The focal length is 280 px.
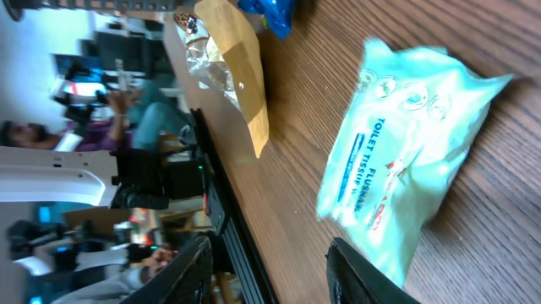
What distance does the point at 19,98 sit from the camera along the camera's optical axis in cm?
281.2

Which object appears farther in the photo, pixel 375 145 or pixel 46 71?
pixel 46 71

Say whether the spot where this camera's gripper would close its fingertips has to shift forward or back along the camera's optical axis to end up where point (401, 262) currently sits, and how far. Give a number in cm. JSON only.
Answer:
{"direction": "forward", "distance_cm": 4.9}

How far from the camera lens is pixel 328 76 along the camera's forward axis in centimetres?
23.5

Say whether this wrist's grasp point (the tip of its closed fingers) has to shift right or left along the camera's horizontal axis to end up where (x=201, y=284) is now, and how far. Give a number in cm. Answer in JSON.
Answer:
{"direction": "left", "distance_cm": 2.0}

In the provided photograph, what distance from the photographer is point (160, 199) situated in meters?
0.409

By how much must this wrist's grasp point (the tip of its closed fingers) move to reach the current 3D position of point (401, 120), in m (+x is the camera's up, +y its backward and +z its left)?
(0.051, -0.046, -0.069)

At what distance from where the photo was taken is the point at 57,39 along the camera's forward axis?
2.815m

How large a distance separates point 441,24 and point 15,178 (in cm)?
42.7

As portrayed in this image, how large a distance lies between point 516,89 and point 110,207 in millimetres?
434

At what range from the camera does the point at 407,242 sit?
0.474 ft

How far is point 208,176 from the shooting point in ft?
1.508

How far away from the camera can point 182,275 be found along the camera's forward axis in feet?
0.217

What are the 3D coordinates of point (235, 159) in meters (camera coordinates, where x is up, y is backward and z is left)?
(-0.013, -0.426, 0.051)

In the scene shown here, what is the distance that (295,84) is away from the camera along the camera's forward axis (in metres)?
0.277

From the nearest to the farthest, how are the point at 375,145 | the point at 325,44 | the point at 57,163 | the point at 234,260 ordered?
1. the point at 375,145
2. the point at 325,44
3. the point at 57,163
4. the point at 234,260

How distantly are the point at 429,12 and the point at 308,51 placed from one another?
11.4cm

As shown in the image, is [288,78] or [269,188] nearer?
[288,78]

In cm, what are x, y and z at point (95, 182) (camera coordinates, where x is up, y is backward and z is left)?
(-4.2, -35.7, 22.6)

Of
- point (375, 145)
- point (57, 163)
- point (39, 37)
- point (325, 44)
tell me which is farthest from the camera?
point (39, 37)

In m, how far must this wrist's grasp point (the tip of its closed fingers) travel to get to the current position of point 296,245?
0.216

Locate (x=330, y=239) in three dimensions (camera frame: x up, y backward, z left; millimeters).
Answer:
(-81, -249, -56)

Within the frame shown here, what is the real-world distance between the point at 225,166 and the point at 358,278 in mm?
411

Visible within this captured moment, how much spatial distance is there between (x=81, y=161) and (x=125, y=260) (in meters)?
1.134

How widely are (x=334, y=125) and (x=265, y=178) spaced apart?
0.460 ft

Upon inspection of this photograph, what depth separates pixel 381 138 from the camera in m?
0.148
